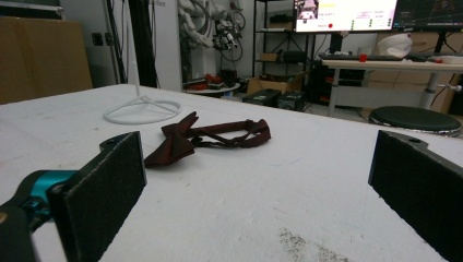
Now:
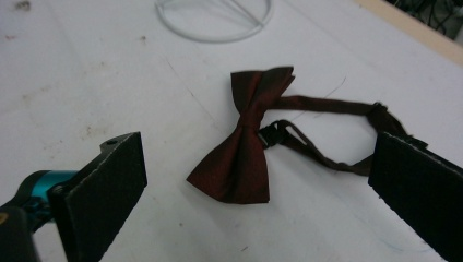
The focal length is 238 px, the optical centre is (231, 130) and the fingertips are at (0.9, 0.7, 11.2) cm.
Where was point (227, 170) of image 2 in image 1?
[168, 150]
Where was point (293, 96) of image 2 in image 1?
[198, 127]
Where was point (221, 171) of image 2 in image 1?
[165, 153]
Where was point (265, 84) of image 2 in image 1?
[182, 122]
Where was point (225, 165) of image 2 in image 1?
[167, 149]
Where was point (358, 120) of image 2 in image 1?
[241, 131]
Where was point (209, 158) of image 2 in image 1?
[156, 151]
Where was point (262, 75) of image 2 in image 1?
[180, 121]
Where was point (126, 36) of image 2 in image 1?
[82, 129]
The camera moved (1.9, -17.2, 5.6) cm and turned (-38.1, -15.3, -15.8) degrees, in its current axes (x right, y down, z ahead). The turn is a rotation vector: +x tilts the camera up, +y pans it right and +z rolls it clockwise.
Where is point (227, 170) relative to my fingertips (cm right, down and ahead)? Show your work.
Match in image 1: (168, 150)
Lens distortion: small
Without the rotation = (168, 150) rotated by (38.1, 15.3, 15.8) degrees = (250, -36)
Disparity in y = -36 - 170 = -206 px
Pixels from centre = -36 - 130 = -166 px
Depth = (focal length * move down - pixels from centre * move ahead) / disparity = (238 * (-17.2) - (-166) * 5.6) / (-206) = (-4093.6 - (-929.6)) / (-206) = -3164 / (-206) = 15.4 cm
Right of the camera = (x - centre x) * depth / focal length = (227 - 231) * 15.4 / 238 = -0.3 cm
Down from the camera = (y - centre y) * depth / focal length = (170 - 130) * 15.4 / 238 = 2.6 cm
From the fingertips = (right, down, depth) - fingertips = (-0.3, 2.6, 15.4) - (0.9, 0.7, 11.2) = (-1.2, 1.9, 4.2) cm
Between the fingers? no
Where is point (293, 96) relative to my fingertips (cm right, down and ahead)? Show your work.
Match in image 1: (198, 127)
Lens distortion: small
Without the rotation = (198, 127) rotated by (38.1, 15.3, 15.8) degrees = (294, -63)
Disparity in y = -63 - 96 = -159 px
Pixels from centre = -63 - 130 = -193 px
Depth = (focal length * move down - pixels from centre * move ahead) / disparity = (238 * (-17.2) - (-193) * 5.6) / (-159) = (-4093.6 - (-1080.8)) / (-159) = -3012.8 / (-159) = 18.9 cm
Right of the camera = (x - centre x) * depth / focal length = (293 - 231) * 18.9 / 238 = 4.9 cm
Down from the camera = (y - centre y) * depth / focal length = (96 - 130) * 18.9 / 238 = -2.7 cm
From the fingertips = (right, down, depth) - fingertips = (4.9, -2.7, 18.9) - (0.9, 0.7, 11.2) = (4.0, -3.4, 7.7) cm
Between the fingers? no
